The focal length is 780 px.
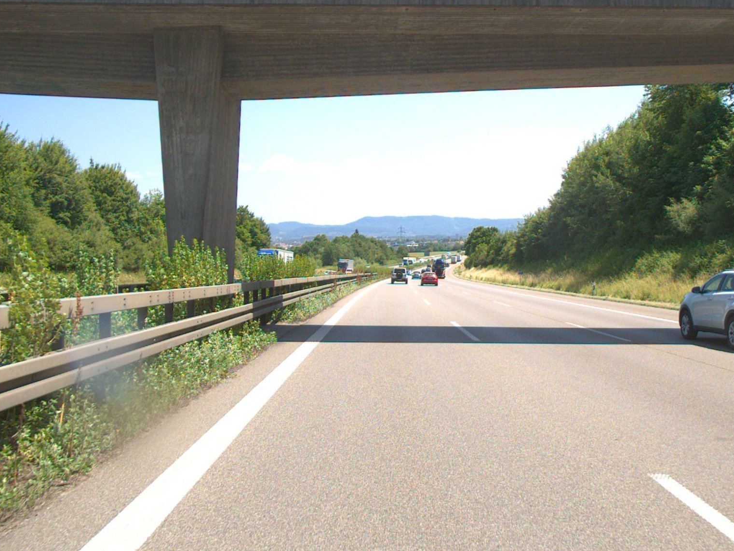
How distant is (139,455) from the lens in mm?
6514

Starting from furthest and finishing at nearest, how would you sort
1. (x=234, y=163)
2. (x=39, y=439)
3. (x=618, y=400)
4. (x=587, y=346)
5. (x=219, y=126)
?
(x=234, y=163)
(x=219, y=126)
(x=587, y=346)
(x=618, y=400)
(x=39, y=439)

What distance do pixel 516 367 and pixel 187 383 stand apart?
5.68 metres

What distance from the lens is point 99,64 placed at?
1752 centimetres

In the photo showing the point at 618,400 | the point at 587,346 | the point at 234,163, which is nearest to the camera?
the point at 618,400

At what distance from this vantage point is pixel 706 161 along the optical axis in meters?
54.5

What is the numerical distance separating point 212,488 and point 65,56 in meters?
14.6

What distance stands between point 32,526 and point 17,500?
0.22 meters

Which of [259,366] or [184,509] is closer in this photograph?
[184,509]

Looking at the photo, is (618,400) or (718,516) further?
(618,400)

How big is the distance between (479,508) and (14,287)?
410cm

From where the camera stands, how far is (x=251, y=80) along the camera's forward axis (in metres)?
17.9

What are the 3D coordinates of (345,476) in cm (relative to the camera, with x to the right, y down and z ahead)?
(-16, 145, 592)

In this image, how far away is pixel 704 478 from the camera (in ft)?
19.1

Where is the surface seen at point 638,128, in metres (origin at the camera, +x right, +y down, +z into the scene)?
(23.93, -12.36, 67.47)

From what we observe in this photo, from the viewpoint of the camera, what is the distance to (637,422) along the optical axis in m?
7.94

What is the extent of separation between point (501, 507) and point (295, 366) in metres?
7.72

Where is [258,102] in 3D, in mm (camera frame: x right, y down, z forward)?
(-2773, -4190, 19900)

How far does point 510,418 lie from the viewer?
26.9ft

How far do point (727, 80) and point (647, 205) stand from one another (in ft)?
149

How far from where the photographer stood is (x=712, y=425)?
25.9ft

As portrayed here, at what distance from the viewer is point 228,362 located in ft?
37.0

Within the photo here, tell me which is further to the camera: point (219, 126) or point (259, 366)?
point (219, 126)
